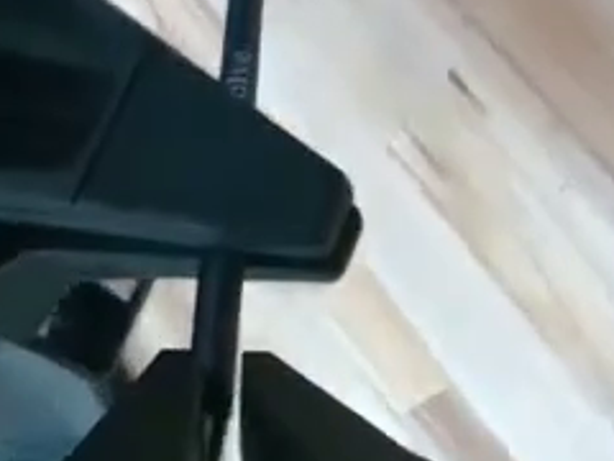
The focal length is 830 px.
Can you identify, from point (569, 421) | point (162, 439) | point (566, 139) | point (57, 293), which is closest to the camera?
point (162, 439)

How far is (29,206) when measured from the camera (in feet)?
0.370

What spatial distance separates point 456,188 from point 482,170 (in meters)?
0.012

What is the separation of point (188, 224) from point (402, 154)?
7.01 inches

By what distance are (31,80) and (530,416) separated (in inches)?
8.61

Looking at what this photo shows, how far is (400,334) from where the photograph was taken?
0.313 m

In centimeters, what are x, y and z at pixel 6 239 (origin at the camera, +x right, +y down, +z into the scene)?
(-5.2, 0.1, 13.7)

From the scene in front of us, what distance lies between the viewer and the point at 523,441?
0.292 m

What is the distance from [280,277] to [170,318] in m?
0.321

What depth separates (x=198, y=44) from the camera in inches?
13.02

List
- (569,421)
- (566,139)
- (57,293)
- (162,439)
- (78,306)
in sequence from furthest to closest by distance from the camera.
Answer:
1. (569,421)
2. (566,139)
3. (78,306)
4. (57,293)
5. (162,439)

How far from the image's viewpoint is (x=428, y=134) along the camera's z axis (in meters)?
0.269

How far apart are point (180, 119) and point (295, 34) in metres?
0.187

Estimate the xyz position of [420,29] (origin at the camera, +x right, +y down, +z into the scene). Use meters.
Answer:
(0.032, -0.059, 0.257)

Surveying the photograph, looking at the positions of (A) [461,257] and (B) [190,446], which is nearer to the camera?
(B) [190,446]

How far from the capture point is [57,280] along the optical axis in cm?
14.7

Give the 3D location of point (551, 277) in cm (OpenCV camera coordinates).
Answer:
(6.9, 1.4, 25.9)

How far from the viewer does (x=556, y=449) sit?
283 mm

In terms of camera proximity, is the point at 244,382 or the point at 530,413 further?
the point at 530,413

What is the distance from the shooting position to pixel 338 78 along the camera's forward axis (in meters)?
0.286

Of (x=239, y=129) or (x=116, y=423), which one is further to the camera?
(x=239, y=129)

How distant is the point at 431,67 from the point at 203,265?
16.5 cm

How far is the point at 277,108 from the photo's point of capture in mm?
313
